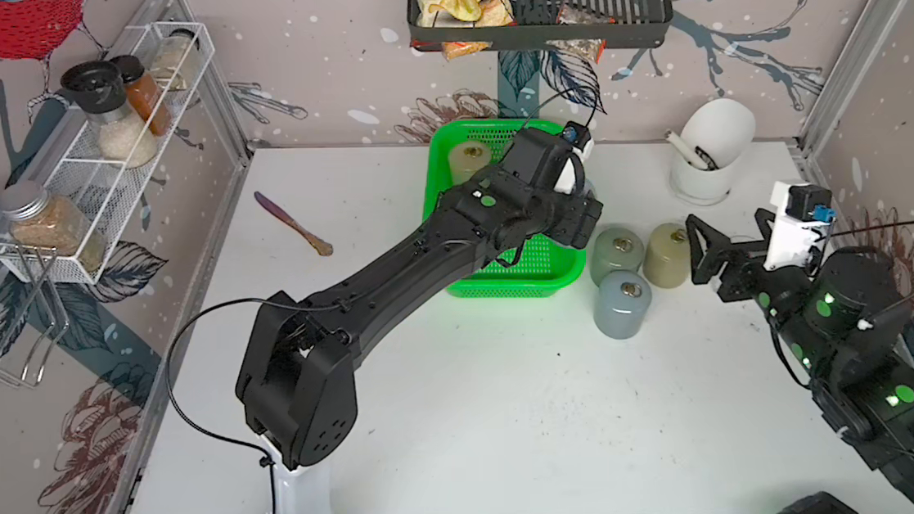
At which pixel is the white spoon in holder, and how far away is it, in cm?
(695, 160), 106.5 cm
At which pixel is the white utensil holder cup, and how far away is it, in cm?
(726, 128), 107.7 cm
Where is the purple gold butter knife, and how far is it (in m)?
(271, 207), 1.130 m
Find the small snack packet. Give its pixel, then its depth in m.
(573, 15), 0.925 m
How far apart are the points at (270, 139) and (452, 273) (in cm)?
82.8
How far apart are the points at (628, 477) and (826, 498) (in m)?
0.249
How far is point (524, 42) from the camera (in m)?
0.919
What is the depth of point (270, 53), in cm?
111.9
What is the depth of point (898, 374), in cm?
52.4
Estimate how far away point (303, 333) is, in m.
0.513
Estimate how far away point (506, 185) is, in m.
0.655
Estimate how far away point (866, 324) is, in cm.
49.1
